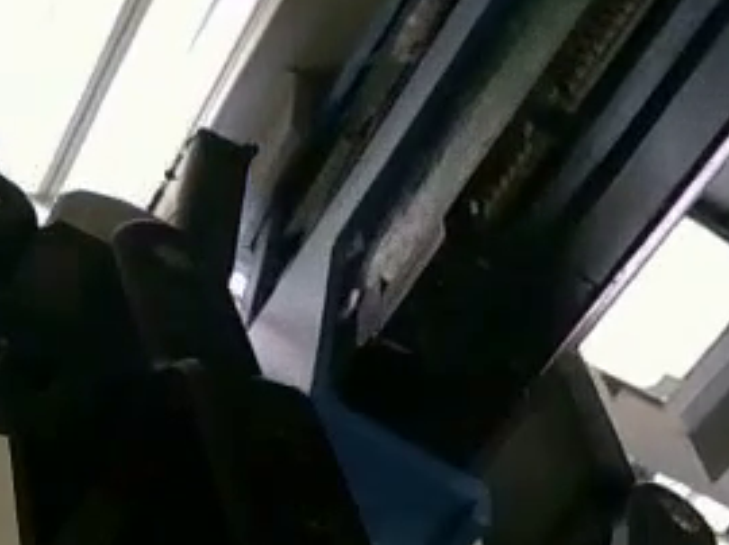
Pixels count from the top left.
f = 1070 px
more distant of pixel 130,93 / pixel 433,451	pixel 130,93
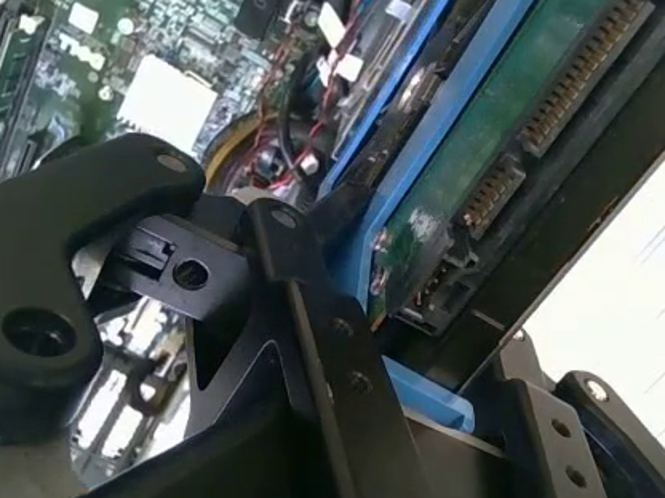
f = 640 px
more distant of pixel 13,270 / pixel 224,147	pixel 224,147
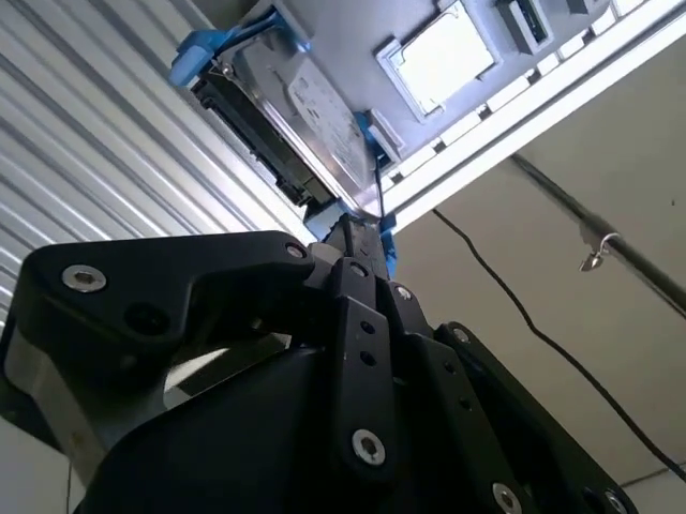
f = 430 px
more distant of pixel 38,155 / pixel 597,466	pixel 38,155
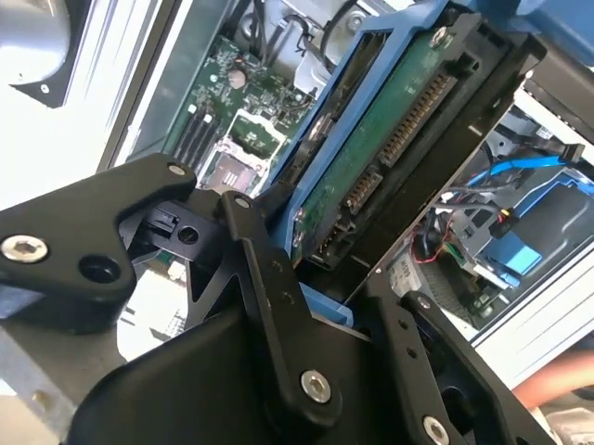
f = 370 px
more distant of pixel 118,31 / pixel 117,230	pixel 118,31
